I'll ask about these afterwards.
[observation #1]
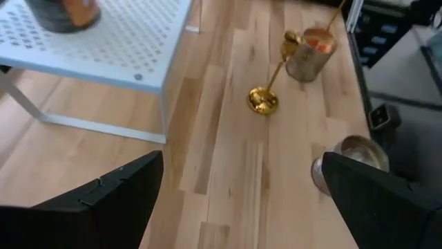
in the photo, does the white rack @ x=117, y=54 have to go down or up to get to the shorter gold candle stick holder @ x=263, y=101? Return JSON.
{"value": "down"}
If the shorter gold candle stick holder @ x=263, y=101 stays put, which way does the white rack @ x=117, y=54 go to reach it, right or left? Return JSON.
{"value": "right"}
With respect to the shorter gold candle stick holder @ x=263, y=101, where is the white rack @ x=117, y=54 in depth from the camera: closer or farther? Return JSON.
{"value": "closer"}
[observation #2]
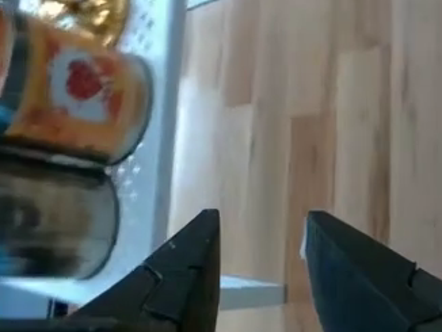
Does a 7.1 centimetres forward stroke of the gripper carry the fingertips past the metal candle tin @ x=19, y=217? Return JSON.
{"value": false}
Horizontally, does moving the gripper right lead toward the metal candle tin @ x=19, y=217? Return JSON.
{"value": false}
